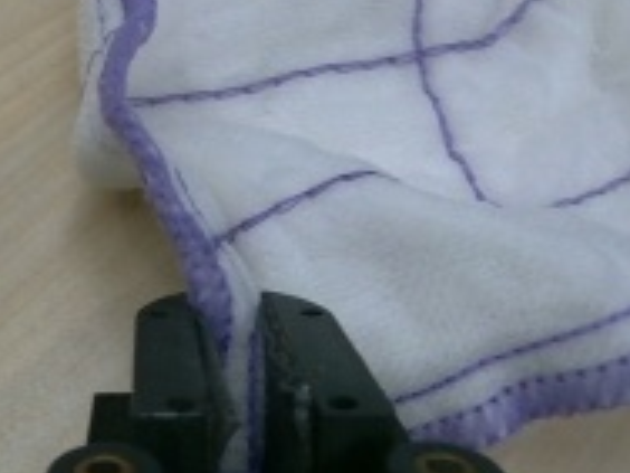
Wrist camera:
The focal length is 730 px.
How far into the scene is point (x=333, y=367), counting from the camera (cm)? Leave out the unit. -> 8.2
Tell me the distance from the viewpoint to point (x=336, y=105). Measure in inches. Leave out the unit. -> 5.5
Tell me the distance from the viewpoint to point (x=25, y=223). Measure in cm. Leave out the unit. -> 11.7
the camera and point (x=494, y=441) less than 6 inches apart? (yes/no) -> Yes
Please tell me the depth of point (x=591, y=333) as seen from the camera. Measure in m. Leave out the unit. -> 0.110
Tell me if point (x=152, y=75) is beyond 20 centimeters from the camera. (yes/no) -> No
